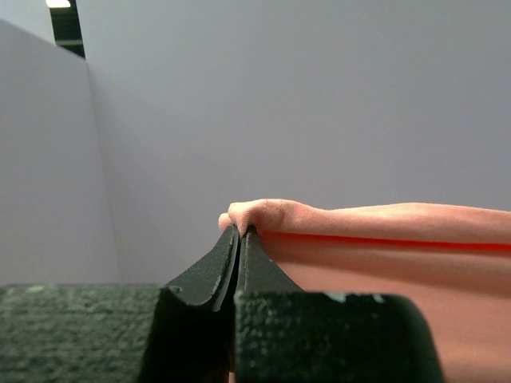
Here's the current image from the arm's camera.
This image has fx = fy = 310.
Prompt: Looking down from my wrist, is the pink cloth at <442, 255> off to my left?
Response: No.

